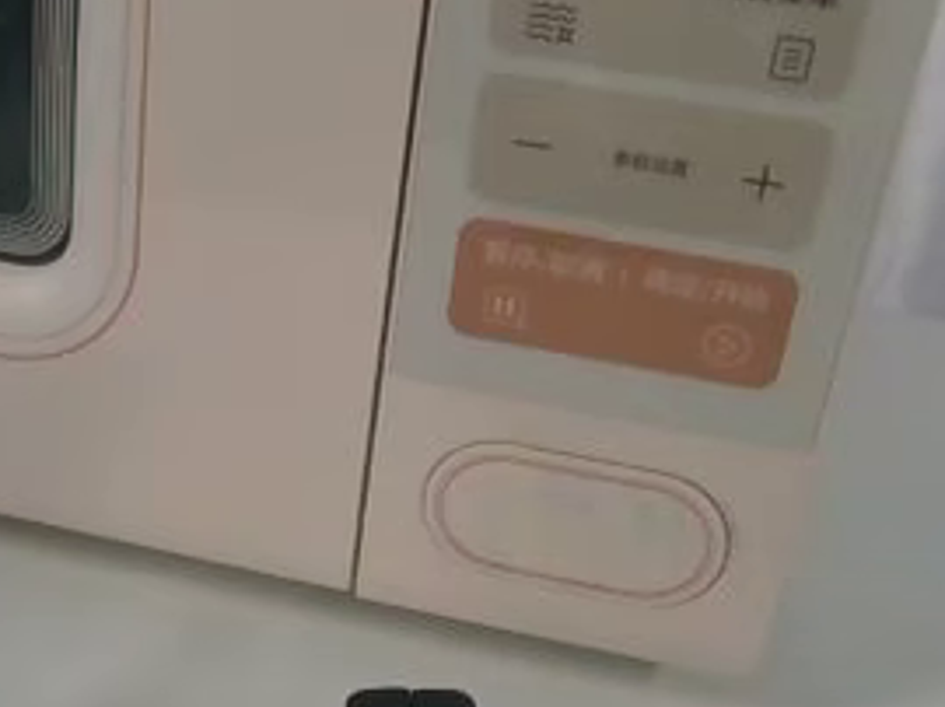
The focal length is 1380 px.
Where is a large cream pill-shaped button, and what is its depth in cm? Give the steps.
Location: (572, 523)
Endpoints: (427, 497), (726, 553)
Apparent size = sqrt((726 - 427)^2 + (553 - 497)^2) = 304 px
Actual size ≈ 5.7 cm
Distance from the camera = focal length * actual size / apparent size = 1380 * 5.7 / 304 = 25.9 cm
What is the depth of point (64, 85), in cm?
25.7
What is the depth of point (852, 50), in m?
0.219
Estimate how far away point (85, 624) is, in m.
0.285
